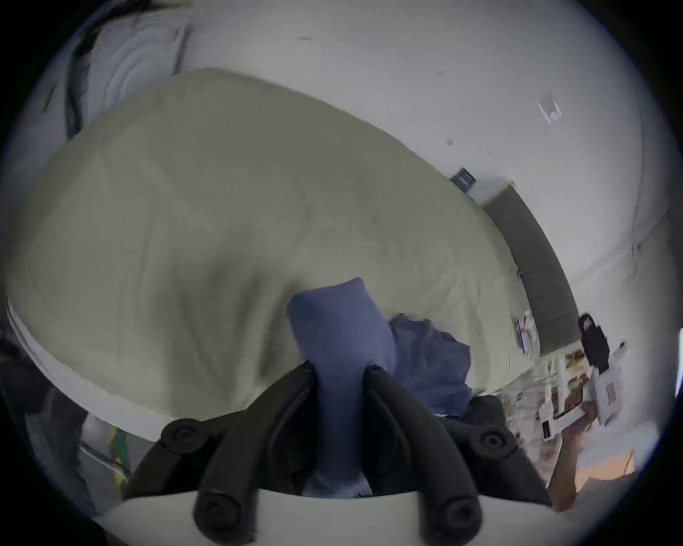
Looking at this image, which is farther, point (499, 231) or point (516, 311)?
point (499, 231)

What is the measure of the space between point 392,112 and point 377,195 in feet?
2.565

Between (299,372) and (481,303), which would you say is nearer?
(299,372)

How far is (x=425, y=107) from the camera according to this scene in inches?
30.71

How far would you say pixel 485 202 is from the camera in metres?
1.226

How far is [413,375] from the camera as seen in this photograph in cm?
26.4

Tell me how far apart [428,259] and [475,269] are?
0.285m

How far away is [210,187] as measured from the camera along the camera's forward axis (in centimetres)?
25.7

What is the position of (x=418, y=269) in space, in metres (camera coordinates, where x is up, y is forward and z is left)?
(0.009, 0.415, -0.164)

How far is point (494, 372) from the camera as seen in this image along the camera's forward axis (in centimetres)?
43.2

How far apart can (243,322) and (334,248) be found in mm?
180

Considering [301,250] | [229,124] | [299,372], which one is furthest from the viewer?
[229,124]

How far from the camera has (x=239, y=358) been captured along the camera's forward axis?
192 mm

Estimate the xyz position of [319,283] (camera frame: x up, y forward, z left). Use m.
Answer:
(-0.013, 0.284, 0.031)

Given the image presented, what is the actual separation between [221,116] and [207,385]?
568mm

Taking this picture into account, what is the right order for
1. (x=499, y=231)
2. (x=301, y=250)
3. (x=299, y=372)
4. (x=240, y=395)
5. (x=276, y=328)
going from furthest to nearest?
(x=499, y=231), (x=301, y=250), (x=276, y=328), (x=240, y=395), (x=299, y=372)

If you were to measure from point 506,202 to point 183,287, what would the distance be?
169.4 centimetres

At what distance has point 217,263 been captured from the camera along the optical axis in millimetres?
223

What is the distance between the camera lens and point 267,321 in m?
0.226

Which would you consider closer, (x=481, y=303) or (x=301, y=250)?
(x=301, y=250)

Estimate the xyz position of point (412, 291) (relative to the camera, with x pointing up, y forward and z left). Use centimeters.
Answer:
(-3.4, 37.5, -13.6)

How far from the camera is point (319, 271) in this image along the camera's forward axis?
0.291 meters

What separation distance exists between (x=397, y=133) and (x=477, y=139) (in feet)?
1.721
